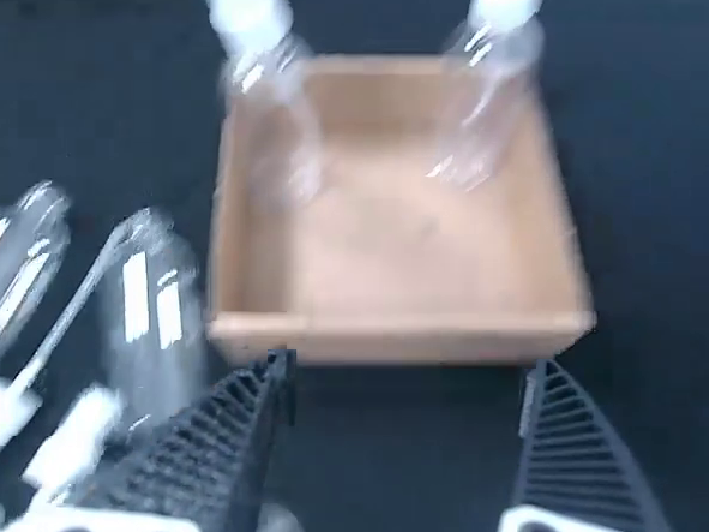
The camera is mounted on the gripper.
Query: From where this photo was taken, how far away is point (690, 376), in cm?
Result: around 25.8cm
Query: Could you estimate how far point (622, 111) is from the camera, in cm?
Result: around 31.0cm
Query: How much distance separates the camera from point (548, 446), in cm?
Result: around 9.2cm
Query: From where this photo was taken, how far away is point (602, 354), in cm?
Result: around 26.1cm
Query: What's the depth of point (460, 93) in this frame, in cm?
Result: around 27.8cm
